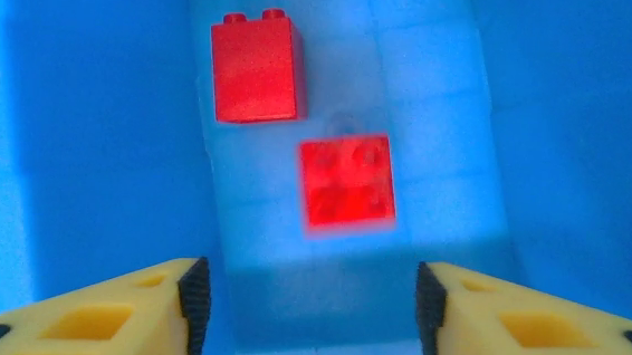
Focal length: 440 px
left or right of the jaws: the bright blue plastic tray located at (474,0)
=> right
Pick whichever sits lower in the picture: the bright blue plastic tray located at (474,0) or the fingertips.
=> the fingertips
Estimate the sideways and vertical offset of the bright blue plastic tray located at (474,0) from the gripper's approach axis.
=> 2.6 inches right, 1.4 inches up
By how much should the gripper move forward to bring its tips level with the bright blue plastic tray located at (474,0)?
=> 4.7 inches
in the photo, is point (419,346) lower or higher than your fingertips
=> lower
